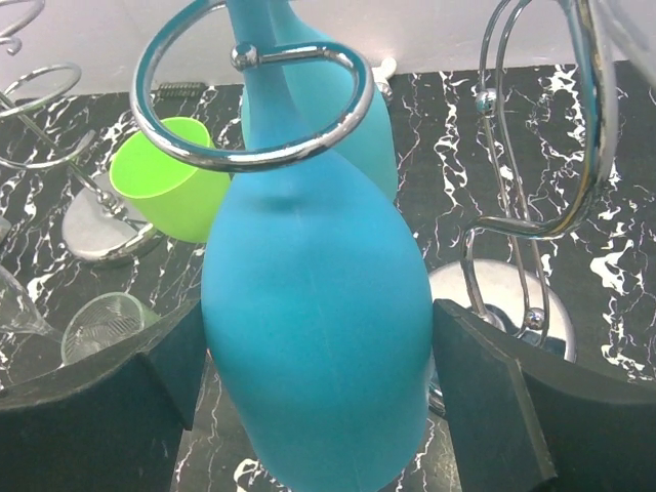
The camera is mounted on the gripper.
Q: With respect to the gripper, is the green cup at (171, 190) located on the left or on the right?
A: That's left.
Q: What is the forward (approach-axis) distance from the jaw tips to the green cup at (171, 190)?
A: It's 158 millimeters.
